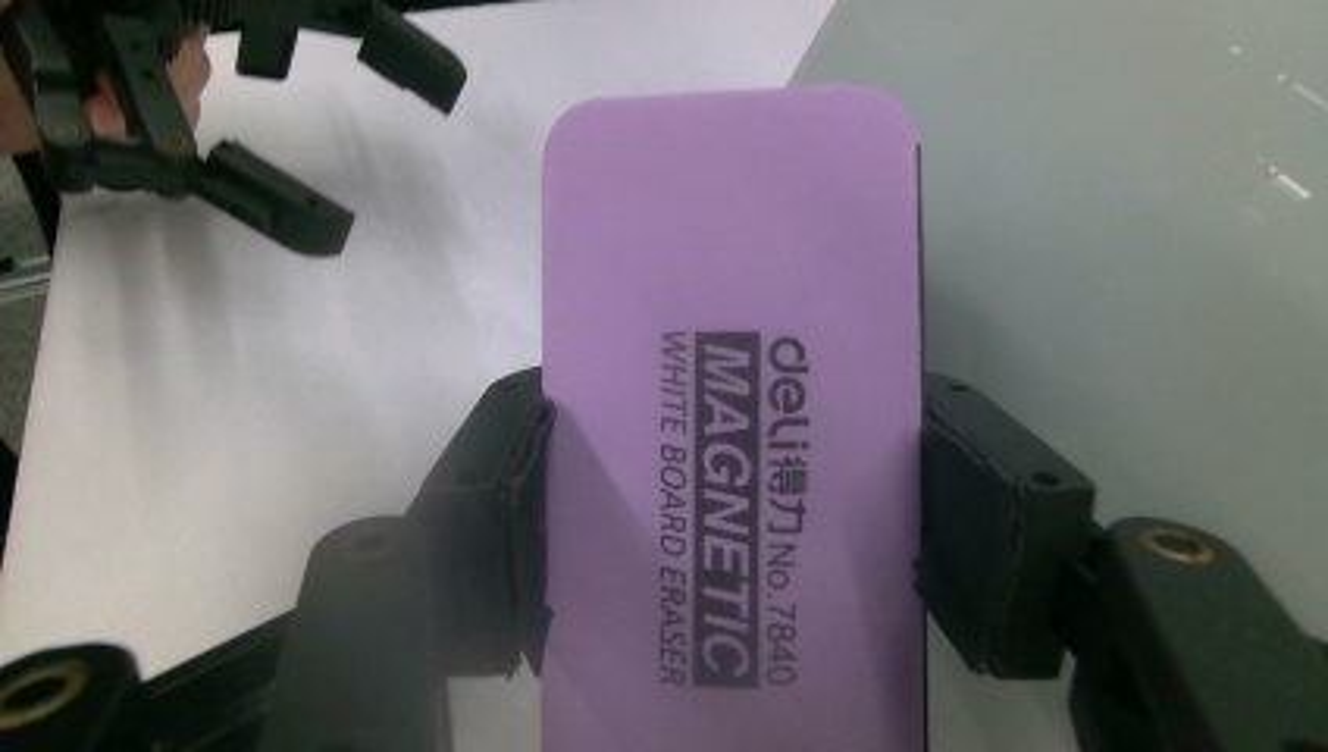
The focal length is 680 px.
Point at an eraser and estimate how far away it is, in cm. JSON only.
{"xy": [734, 274], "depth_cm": 8.3}
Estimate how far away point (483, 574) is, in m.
0.07
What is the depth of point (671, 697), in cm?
8.2
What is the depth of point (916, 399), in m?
0.08
